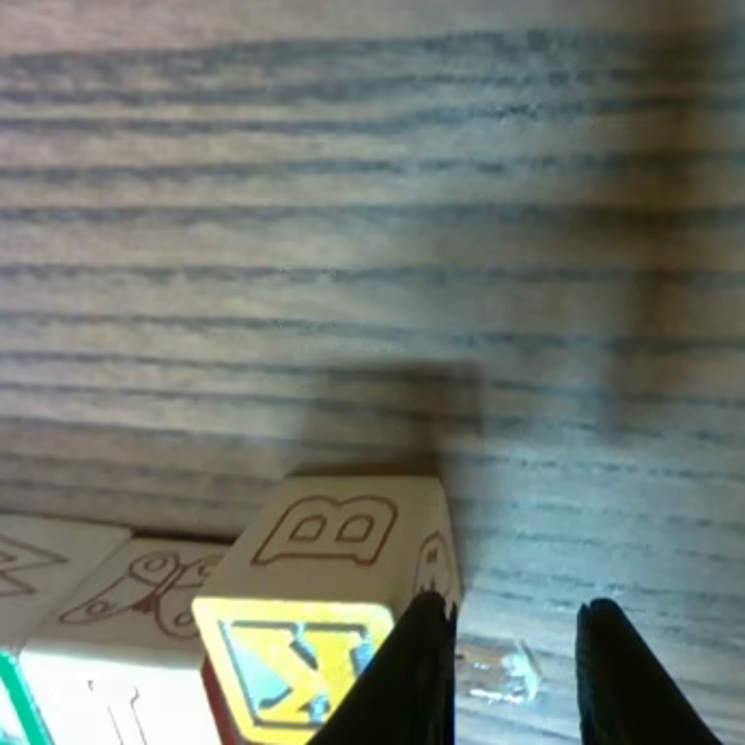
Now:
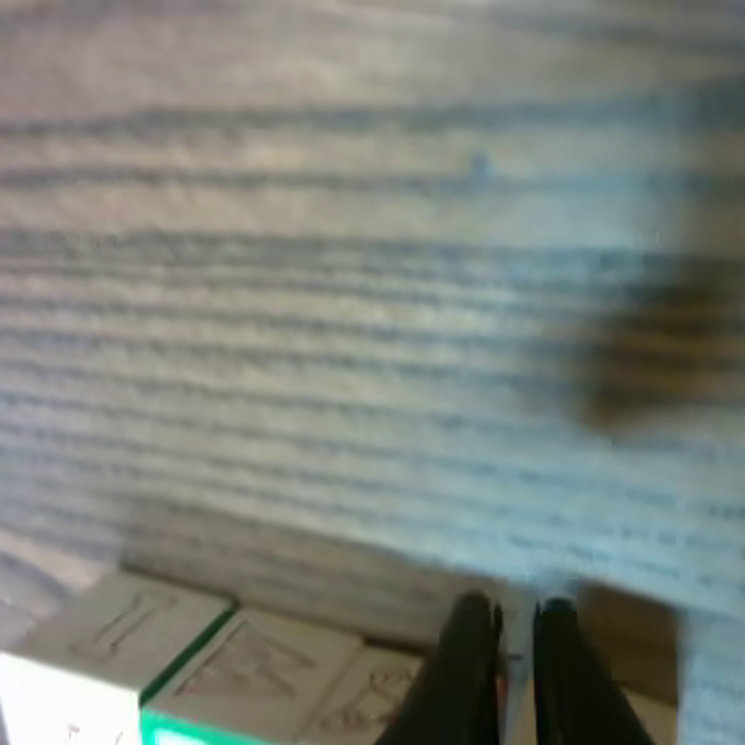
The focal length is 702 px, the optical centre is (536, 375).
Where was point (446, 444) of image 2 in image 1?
[159, 300]
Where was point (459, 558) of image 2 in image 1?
[207, 431]
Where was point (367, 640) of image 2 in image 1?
[136, 532]
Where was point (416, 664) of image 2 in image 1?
[188, 548]
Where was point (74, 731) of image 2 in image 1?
out of view
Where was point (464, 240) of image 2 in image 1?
[113, 45]
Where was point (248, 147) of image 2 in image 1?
out of view
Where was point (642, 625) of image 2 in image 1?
[410, 477]
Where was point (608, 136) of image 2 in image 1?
out of view
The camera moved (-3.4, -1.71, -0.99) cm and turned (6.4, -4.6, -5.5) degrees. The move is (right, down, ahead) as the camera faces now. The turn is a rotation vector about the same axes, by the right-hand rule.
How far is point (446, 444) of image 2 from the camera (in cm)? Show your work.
Match in image 1: (159, 300)
Lens distortion: small
Without the rotation = (159, 300) rotated by (-6.4, 4.6, 5.5) degrees = (236, 348)
Disparity in x = 236 - 446 = -210 px
Pixels from centre = 236 - 536 = -300 px
Depth = (focal length * move right - pixels from centre * move ahead) / disparity = (702 * (-3.4) - (-300) * (-0.99)) / (-210) = (-2386.8 - 297) / (-210) = -2683.8 / (-210) = 12.8 cm
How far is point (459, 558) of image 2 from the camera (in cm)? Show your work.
Match in image 1: (207, 431)
Lens distortion: small
Without the rotation = (207, 431) rotated by (-6.4, 4.6, 5.5) degrees = (262, 479)
Disparity in x = 262 - 459 = -197 px
Pixels from centre = 262 - 536 = -274 px
Depth = (focal length * move right - pixels from centre * move ahead) / disparity = (702 * (-3.4) - (-274) * (-0.99)) / (-197) = (-2386.8 - 271.26) / (-197) = -2658.06 / (-197) = 13.5 cm
